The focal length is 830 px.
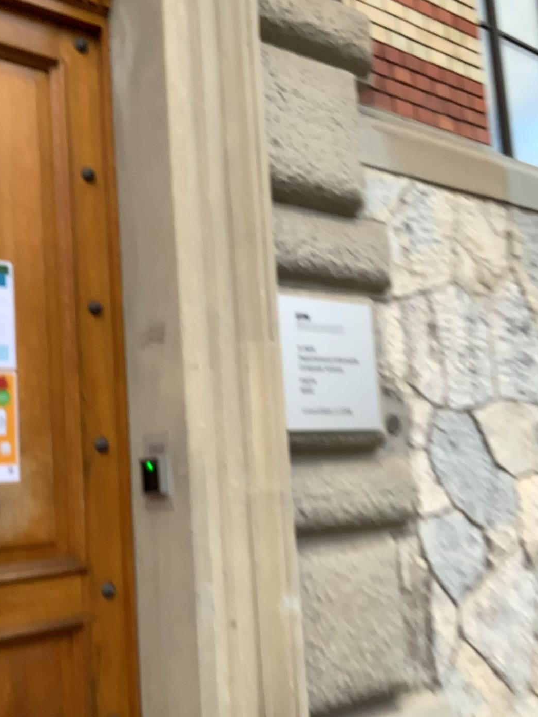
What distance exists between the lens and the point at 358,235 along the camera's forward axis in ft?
8.94

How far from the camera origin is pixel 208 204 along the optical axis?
7.43ft

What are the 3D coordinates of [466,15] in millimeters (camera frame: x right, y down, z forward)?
(870, -1517, 3746)

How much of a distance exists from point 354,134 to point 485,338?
95 centimetres

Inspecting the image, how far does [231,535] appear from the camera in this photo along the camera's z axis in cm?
214

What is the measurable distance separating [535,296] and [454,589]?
1.31 m

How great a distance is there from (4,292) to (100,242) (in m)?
0.34

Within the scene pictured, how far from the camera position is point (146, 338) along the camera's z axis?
233 centimetres

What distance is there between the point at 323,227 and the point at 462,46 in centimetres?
156

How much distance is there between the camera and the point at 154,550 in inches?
89.1

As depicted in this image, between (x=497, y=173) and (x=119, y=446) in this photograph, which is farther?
(x=497, y=173)

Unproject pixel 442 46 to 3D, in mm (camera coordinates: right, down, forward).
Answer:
(730, -1312, 3553)

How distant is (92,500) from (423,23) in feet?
7.93

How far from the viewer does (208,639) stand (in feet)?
6.81

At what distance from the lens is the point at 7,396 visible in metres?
2.19

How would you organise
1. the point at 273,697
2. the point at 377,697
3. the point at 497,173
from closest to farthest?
the point at 273,697
the point at 377,697
the point at 497,173

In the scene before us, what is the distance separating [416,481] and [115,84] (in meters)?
1.59

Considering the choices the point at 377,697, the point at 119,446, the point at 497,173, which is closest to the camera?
the point at 119,446

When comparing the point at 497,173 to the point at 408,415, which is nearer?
the point at 408,415

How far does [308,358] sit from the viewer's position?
2.44 metres

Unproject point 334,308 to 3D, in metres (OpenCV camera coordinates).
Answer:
(0.20, -0.15, 2.55)

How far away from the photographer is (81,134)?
247 centimetres

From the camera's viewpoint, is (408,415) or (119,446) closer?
(119,446)
